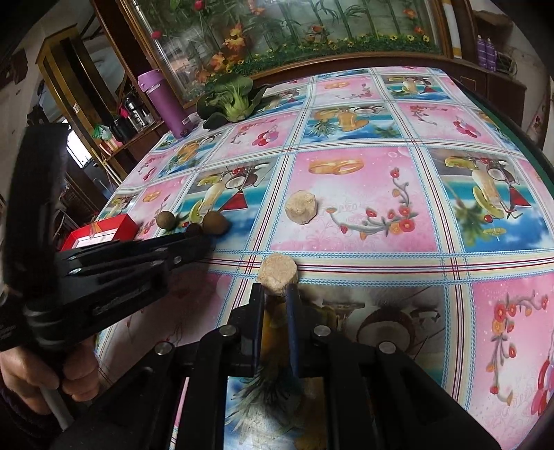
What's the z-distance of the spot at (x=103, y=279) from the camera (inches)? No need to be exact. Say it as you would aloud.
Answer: Three inches
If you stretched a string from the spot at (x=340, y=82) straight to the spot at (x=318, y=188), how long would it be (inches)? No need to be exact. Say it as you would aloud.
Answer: Thirteen inches
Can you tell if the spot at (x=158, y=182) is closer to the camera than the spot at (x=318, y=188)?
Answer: No
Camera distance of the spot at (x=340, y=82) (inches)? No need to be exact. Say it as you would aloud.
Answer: Fourteen inches
